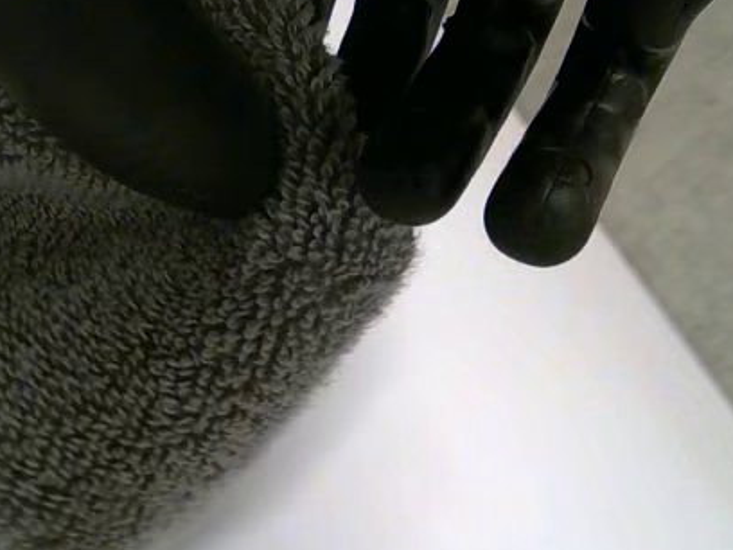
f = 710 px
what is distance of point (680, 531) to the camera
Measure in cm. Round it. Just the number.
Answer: 44
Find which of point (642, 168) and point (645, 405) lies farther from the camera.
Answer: point (642, 168)
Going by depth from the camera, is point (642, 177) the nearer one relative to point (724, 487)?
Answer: No
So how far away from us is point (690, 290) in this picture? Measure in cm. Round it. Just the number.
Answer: 67
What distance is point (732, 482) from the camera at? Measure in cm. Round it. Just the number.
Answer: 56
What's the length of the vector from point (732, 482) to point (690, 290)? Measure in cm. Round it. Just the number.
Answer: 18
